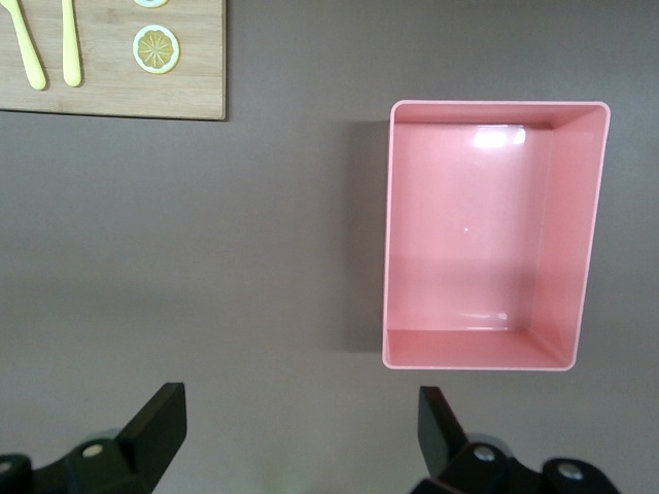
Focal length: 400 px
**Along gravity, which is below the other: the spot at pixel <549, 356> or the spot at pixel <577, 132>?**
the spot at pixel <577, 132>

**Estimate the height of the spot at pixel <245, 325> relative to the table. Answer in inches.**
around 0.0 inches

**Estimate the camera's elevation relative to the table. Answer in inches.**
around 21.8 inches

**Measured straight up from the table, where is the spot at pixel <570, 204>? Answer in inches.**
around 1.8 inches

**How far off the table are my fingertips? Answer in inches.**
around 16.0 inches

